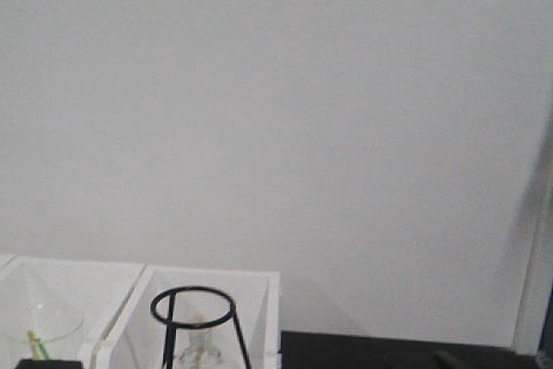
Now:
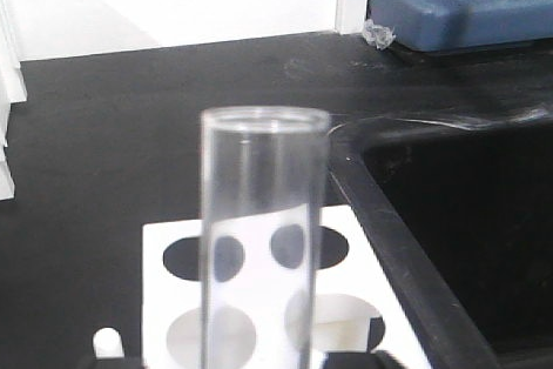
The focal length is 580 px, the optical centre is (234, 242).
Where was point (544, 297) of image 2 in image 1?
out of view
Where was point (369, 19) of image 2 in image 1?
[542, 350]
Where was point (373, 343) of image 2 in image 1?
out of view
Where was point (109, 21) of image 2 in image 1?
[336, 314]
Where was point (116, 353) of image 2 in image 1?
out of view
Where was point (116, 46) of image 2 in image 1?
[337, 330]
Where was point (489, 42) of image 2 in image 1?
out of view
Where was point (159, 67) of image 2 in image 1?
[368, 356]
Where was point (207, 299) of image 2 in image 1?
out of view
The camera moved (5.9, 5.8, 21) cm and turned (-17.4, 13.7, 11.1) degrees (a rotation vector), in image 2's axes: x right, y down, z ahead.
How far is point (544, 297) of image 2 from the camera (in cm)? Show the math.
Match in image 1: out of view, so can't triangulate
Depth: about 54.5 cm
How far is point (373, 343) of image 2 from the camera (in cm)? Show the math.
Match in image 1: out of view, so can't triangulate
Depth: about 15.4 cm
